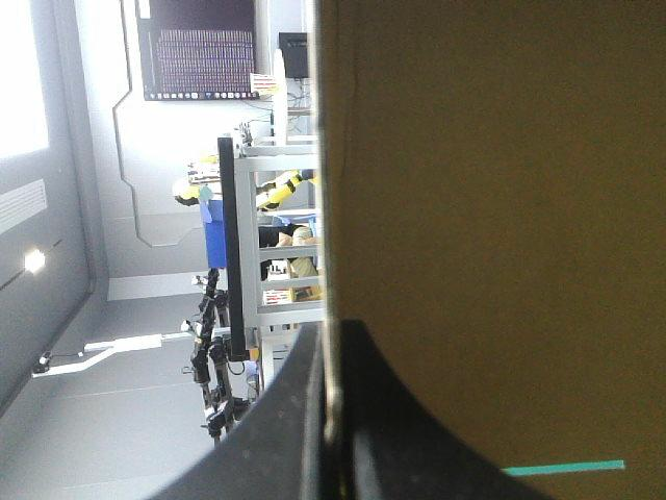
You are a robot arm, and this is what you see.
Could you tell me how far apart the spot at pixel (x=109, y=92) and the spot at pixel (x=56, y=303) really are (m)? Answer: About 1.958 m apart.
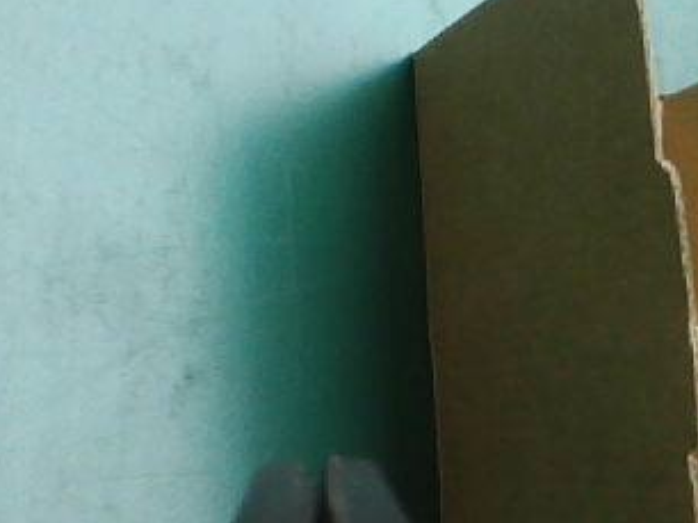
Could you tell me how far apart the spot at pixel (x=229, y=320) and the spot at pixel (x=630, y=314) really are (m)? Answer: About 0.105 m apart.
